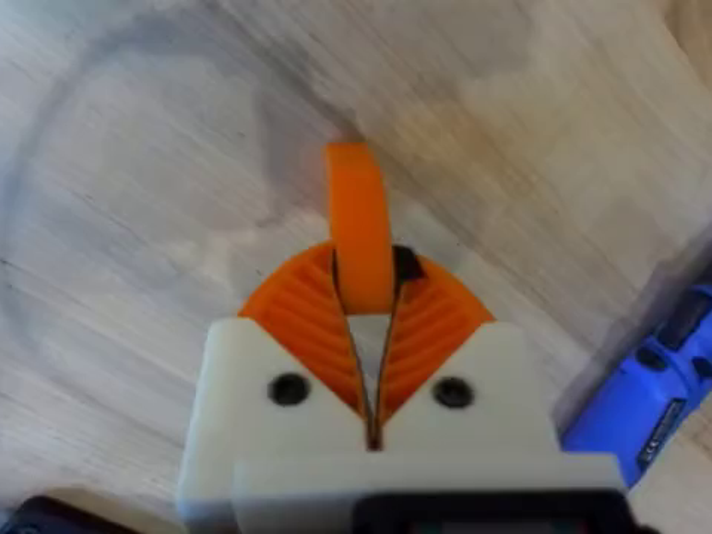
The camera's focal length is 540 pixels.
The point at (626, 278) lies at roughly 31.0 centimetres from the camera.
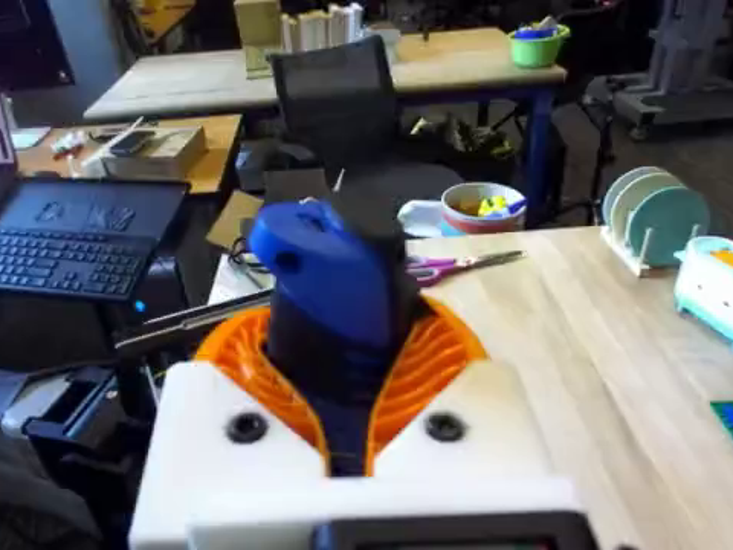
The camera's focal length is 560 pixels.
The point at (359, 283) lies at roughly 14.0 centimetres from the camera.
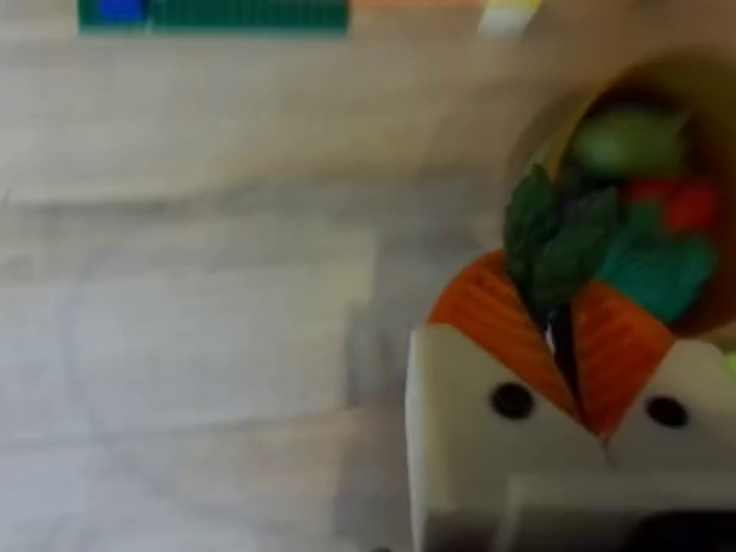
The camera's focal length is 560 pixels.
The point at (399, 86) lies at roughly 40.5 centimetres from the camera.
